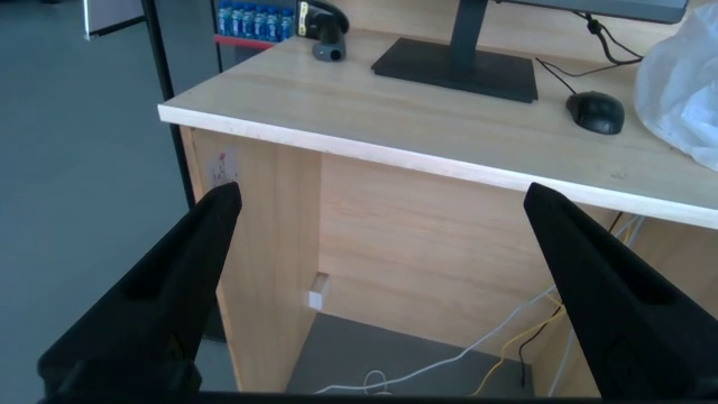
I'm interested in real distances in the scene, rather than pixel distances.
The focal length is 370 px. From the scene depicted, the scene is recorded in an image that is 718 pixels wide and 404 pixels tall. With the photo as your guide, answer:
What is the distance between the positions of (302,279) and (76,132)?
1.904 m

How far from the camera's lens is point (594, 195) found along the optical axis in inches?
12.40

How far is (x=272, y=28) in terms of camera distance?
164.2 centimetres

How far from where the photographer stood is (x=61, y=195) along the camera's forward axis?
1735mm

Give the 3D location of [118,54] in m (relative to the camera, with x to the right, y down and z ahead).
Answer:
(-1.782, -1.181, 2.755)

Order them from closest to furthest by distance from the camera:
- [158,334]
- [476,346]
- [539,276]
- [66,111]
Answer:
[158,334] < [539,276] < [476,346] < [66,111]

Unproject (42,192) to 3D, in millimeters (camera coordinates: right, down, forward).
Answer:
(-1493, -87, 1750)

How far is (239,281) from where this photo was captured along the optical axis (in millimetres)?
622

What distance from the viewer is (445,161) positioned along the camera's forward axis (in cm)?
33.0

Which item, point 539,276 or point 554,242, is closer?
point 554,242

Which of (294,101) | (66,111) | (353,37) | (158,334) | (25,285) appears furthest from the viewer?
(66,111)

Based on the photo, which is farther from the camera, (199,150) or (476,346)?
(476,346)

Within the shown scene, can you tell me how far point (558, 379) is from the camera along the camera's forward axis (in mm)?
975

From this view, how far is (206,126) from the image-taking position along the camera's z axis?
0.367m

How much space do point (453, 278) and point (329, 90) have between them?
0.756 m

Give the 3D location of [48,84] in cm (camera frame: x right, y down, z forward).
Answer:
(-202.0, -83.4, 241.9)

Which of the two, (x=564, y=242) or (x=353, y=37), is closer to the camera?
(x=564, y=242)

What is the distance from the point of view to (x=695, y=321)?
0.073m

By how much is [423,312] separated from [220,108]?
0.959m

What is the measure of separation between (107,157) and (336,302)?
153.8 cm

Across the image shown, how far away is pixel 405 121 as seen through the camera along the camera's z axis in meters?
0.390

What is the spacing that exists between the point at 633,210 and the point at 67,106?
2.871 metres

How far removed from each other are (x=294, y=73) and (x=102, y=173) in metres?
1.810
